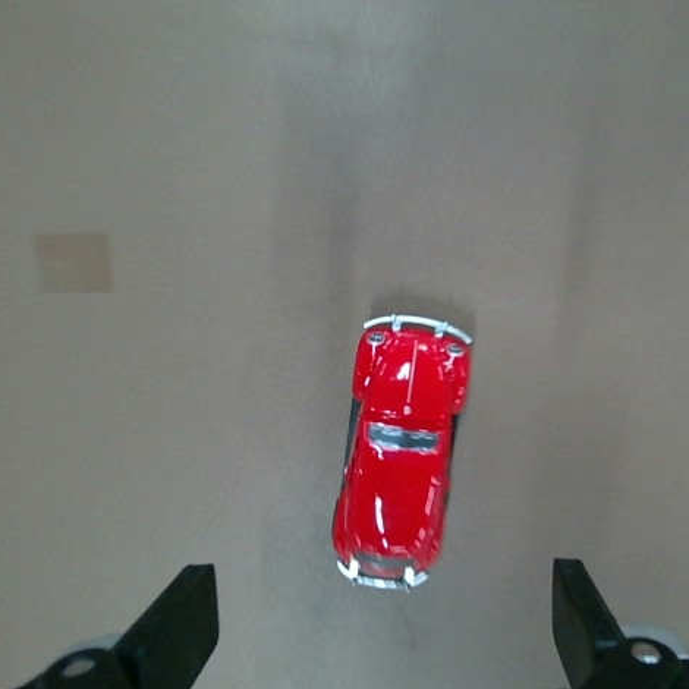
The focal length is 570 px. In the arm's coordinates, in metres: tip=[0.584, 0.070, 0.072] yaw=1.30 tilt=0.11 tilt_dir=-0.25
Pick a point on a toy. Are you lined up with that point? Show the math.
Toy: at (398, 462)
Where the gripper would land: (396, 492)
Gap right in the image ≈ 0.001 m
Gap up in the image ≈ 0.012 m
Image right, in the arm's axes = (cos(yaw), sin(yaw)) = (cos(1.30), sin(1.30)) = (0.267, 0.964)
Image up, in the arm's axes = (-sin(yaw), cos(yaw)) = (-0.964, 0.267)
Move = gap right · image right + gap up · image up = 0.001 · (0.267, 0.964) + 0.012 · (-0.964, 0.267) = (-0.011, 0.004) m
New position = tip + move = (0.584, 0.070) + (-0.011, 0.004) = (0.573, 0.074) m
Length of the move = √((-0.011)² + 0.004²) = 0.012 m
Lined up (within 0.02 m)? 0.012 < 0.02, so yes
